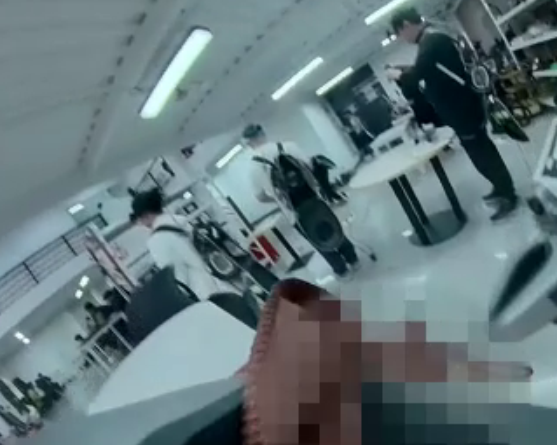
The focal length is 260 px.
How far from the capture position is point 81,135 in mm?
2693

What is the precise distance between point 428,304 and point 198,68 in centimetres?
363.0

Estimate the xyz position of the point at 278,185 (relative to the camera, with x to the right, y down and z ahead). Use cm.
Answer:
(-0.3, -32.9, 235.1)

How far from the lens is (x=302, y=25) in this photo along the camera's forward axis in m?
3.47

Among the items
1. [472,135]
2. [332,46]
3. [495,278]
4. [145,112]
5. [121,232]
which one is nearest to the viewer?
[495,278]

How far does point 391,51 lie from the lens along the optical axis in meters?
4.25

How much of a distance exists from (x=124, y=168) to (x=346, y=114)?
3.92 m

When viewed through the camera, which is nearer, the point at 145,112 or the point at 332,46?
the point at 145,112

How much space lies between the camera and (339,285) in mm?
2466

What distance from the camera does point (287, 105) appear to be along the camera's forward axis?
15.289 ft

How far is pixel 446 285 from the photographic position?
1485 millimetres

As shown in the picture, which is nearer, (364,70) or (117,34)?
(117,34)

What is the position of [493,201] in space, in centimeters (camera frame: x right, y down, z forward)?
(178.1, -20.4, 177.8)

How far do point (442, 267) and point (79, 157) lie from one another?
4213 mm

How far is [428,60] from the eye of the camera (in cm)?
146.2

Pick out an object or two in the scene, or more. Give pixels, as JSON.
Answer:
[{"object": "cloth", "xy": [288, 442]}]

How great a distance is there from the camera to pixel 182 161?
444.3cm

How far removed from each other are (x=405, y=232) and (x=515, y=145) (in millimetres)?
1802
